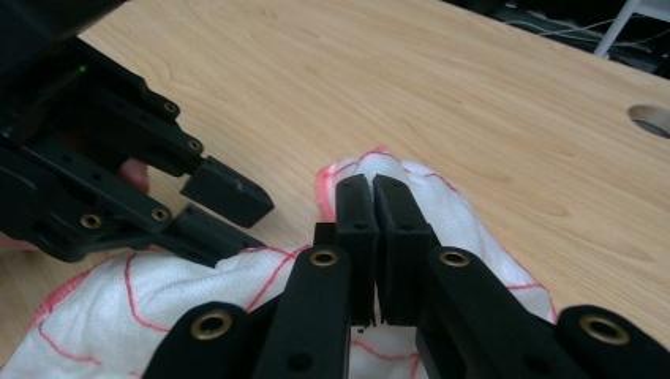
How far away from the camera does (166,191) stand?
233 mm

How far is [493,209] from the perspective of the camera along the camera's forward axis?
0.763ft

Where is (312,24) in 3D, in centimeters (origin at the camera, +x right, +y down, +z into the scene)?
(-2.6, -19.4, 40.4)

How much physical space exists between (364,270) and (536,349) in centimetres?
3.6

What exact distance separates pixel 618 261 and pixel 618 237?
0.78 inches

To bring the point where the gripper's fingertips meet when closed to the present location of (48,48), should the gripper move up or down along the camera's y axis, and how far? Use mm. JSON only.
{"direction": "up", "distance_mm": 50}

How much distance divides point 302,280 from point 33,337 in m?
0.107

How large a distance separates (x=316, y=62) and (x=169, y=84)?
5.57 inches

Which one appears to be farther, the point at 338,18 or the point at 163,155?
the point at 338,18

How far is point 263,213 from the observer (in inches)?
6.83

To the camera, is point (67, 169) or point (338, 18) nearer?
point (67, 169)

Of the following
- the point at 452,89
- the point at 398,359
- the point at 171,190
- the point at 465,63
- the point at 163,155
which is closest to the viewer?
the point at 398,359

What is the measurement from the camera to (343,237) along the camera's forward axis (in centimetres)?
7.5

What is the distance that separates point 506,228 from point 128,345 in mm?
212

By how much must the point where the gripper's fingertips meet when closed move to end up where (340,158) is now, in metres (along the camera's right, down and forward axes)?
(-0.004, -0.029, 0.147)

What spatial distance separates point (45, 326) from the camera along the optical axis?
11.1cm

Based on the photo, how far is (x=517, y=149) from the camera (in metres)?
0.273

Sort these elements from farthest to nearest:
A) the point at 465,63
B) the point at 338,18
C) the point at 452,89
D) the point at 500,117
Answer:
the point at 338,18 > the point at 465,63 > the point at 452,89 > the point at 500,117

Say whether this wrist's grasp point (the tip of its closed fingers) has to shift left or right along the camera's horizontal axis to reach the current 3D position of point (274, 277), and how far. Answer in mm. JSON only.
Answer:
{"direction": "left", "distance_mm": 29}

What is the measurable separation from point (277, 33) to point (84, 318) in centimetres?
35.2

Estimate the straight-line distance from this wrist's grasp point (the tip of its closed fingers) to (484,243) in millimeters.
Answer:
56

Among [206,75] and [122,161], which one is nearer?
[122,161]

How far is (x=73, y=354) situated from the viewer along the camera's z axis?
10.7cm

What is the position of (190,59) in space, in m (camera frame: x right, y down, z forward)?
(-0.145, -0.131, 0.345)

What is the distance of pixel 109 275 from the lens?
0.117m

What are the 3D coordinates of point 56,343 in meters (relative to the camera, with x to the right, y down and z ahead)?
(-0.088, 0.049, 0.108)

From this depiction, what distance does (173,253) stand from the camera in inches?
5.06
